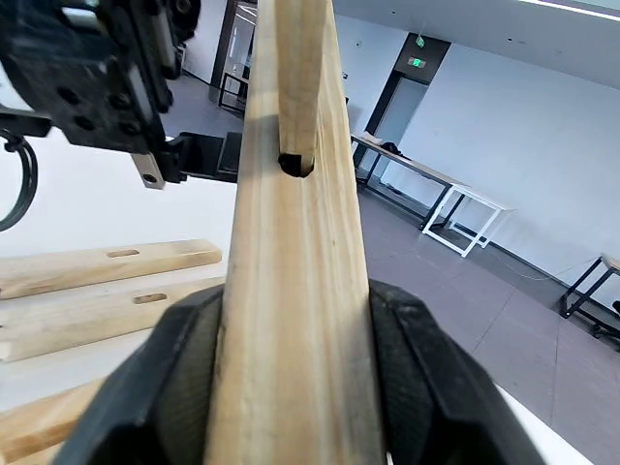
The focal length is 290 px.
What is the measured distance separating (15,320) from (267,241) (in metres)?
0.266

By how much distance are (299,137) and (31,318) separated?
279 millimetres

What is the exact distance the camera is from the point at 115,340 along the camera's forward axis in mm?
252

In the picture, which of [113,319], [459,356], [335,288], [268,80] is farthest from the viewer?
[113,319]

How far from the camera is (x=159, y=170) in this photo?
16.6cm

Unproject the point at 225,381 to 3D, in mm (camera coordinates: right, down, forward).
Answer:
(-21, 33, 74)

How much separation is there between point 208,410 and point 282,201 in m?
0.064

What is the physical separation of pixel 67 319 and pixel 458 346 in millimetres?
299

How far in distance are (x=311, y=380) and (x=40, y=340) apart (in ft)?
0.858

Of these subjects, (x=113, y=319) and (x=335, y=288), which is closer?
(x=335, y=288)

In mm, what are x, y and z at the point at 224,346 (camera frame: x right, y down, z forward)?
(-22, 25, 78)

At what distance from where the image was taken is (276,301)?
0.277 ft

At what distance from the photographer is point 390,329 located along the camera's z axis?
0.072 meters

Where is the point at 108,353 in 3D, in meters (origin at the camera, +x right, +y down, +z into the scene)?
(-0.162, 0.083, 0.240)

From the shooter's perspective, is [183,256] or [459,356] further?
[183,256]

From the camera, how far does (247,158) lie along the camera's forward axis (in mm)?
106

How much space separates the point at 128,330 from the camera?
10.27 inches

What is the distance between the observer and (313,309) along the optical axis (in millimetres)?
84

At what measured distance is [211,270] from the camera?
0.362 metres

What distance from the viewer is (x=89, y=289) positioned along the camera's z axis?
281 mm

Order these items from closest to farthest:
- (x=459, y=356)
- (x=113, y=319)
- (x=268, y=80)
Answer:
(x=459, y=356)
(x=268, y=80)
(x=113, y=319)

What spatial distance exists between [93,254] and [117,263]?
2.8cm

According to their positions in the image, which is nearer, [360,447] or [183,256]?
[360,447]
